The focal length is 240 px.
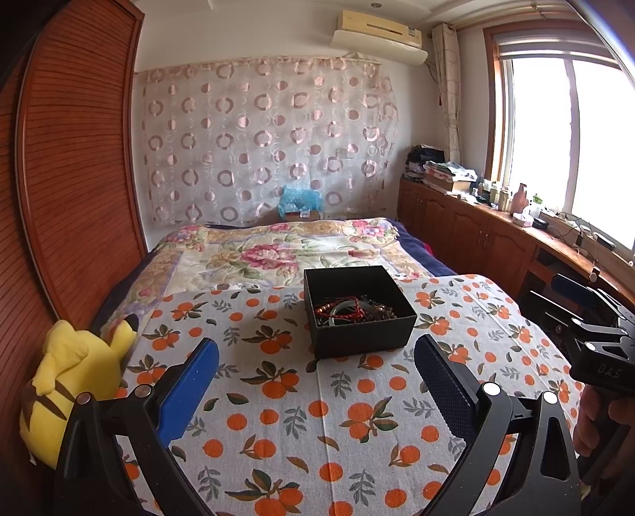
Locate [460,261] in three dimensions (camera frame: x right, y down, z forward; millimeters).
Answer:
(1028, -64, 1543)

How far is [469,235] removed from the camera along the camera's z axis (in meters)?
1.426

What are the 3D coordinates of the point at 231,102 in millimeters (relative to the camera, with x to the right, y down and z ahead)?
(-693, -1366, 1552)

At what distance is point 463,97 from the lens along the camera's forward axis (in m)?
1.491

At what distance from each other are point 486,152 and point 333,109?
1344 millimetres

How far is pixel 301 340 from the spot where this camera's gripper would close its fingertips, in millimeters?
197

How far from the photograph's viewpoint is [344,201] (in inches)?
84.83

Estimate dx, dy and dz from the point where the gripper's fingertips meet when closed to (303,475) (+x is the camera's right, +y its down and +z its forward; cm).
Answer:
(-1.3, 15.1, 3.2)

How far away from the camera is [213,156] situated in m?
1.743

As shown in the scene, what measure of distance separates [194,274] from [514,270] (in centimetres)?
166.9

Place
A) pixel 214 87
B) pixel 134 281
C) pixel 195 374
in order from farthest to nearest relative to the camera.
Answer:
pixel 214 87 → pixel 134 281 → pixel 195 374

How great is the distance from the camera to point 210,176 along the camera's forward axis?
5.962 feet

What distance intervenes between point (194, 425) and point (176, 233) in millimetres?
1307

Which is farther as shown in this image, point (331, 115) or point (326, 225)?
point (331, 115)

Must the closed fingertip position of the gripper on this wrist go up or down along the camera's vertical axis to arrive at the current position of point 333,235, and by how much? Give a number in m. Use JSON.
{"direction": "up", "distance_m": 0.230}

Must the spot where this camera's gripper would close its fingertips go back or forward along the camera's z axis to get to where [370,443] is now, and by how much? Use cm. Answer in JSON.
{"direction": "forward", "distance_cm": 6.2}

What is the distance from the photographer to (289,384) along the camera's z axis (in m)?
0.256

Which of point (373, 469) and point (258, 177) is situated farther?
point (258, 177)

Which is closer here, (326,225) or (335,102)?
(326,225)

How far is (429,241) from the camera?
1.881 metres

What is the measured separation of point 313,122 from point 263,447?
7.018ft

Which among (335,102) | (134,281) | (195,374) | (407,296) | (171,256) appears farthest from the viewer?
(335,102)

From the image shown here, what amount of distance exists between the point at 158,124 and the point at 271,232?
58.04 inches

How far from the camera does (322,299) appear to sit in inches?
15.07

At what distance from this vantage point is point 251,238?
1.319 meters

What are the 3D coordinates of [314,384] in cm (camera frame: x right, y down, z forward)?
(-0.3, 13.0, 25.8)

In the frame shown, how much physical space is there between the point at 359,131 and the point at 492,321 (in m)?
2.018
